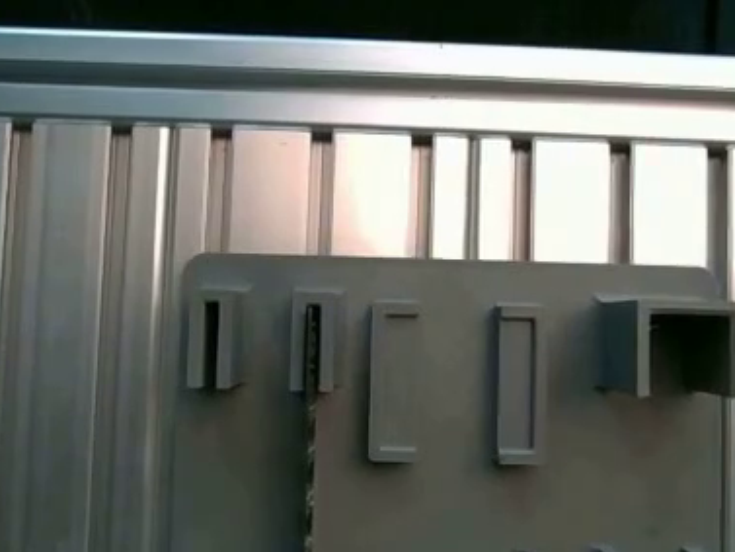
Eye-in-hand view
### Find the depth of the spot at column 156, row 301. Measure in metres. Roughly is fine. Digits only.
0.30

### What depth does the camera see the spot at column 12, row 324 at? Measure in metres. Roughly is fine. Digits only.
0.30

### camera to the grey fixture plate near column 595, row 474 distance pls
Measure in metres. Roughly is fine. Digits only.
0.29

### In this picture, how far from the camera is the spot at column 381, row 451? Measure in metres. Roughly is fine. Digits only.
0.28

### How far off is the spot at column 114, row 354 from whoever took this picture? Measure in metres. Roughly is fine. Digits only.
0.30

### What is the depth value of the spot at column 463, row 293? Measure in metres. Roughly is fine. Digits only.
0.29

